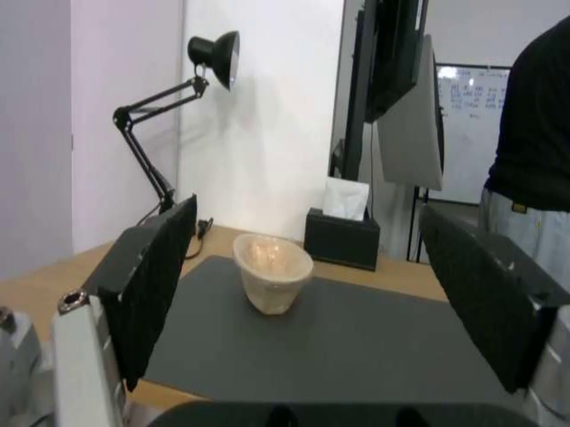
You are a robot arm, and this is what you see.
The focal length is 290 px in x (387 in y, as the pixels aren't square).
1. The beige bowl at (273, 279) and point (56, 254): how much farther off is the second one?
566 millimeters
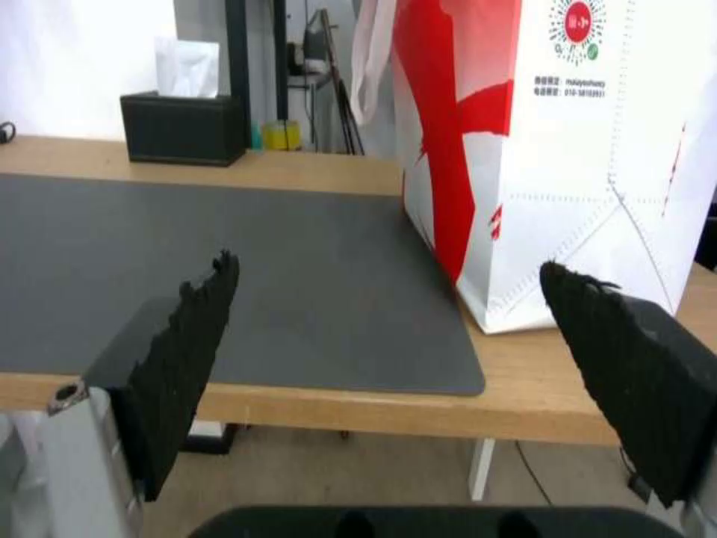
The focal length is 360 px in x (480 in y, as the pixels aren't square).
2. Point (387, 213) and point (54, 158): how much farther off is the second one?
142 millimeters
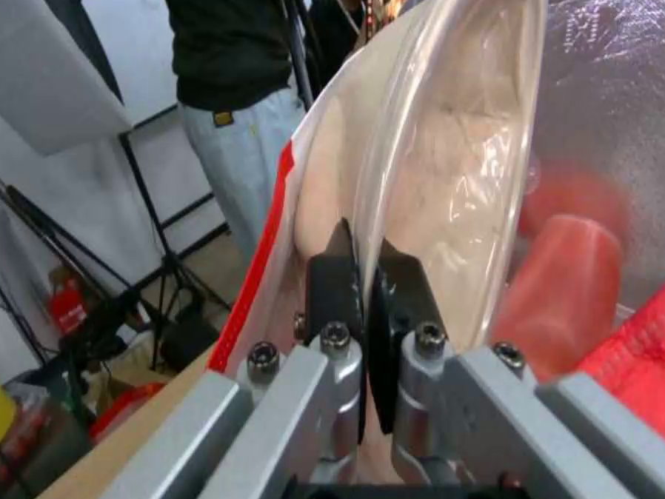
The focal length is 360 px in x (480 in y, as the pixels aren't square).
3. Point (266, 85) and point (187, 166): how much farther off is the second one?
1506 millimeters
